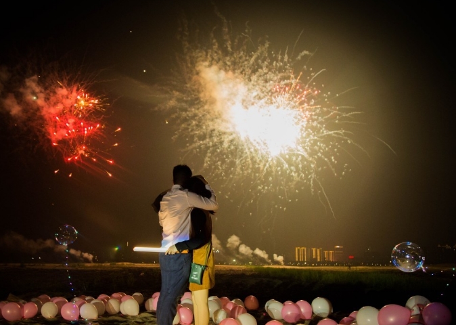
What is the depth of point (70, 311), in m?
5.488
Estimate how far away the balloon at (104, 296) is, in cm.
619.1
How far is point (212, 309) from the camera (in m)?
5.469
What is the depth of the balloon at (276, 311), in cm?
562.1
